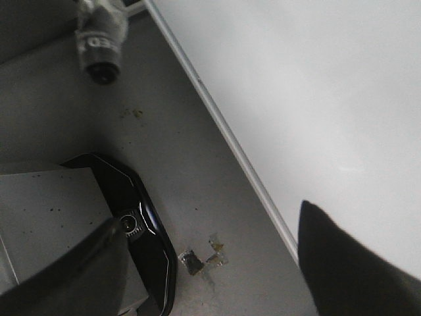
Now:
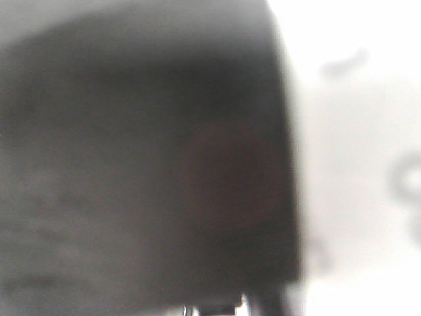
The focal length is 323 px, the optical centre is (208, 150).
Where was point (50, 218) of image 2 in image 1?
out of view
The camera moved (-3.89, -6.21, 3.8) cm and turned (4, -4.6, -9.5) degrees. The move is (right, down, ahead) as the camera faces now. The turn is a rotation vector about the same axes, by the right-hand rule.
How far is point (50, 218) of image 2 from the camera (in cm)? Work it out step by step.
Match in image 1: out of view, so can't triangulate
Estimated depth ≈ 6.4 cm
